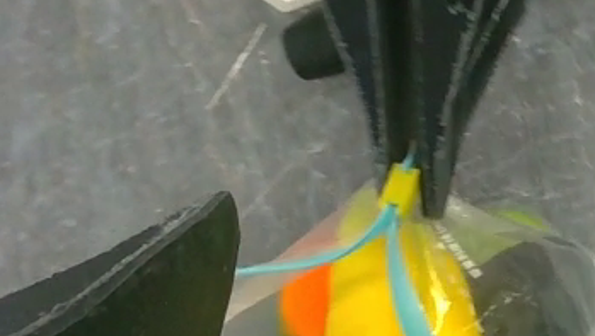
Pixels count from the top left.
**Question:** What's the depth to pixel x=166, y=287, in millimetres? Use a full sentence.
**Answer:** Measured from the camera, pixel x=166, y=287 is 120 mm away.

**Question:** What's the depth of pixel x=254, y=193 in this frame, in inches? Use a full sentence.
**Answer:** In camera coordinates, pixel x=254, y=193 has a depth of 19.6 in.

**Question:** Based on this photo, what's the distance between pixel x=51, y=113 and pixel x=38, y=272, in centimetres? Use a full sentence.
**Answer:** Pixel x=38, y=272 lies at a distance from pixel x=51, y=113 of about 11.6 cm.

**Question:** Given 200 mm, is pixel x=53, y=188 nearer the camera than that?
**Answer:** Nope.

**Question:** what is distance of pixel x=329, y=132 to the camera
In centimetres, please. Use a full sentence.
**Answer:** The z-distance from the camera to pixel x=329, y=132 is 48.1 cm.

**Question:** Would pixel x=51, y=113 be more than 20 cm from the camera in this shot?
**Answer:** Yep.

